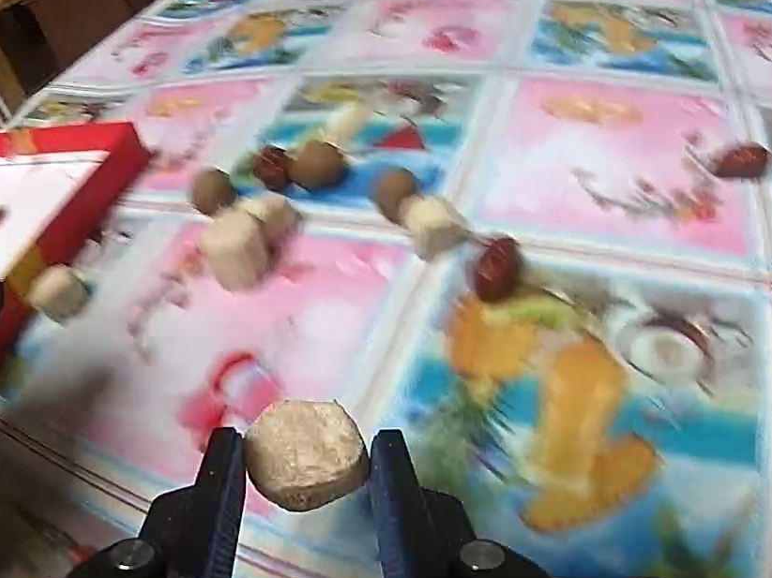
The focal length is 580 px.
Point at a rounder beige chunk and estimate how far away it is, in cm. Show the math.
Pixel: (307, 454)
Endpoints: (299, 399), (311, 511)
Size in pixels = √((311 − 299)² + (511 − 399)²) = 113 px
Real size ≈ 2.4 cm
Distance = focal length × real size ÷ size in pixels = 580 × 2.4 ÷ 113 = 12.3 cm
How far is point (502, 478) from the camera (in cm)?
15.5
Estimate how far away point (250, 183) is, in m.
0.298
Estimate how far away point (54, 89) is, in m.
0.500
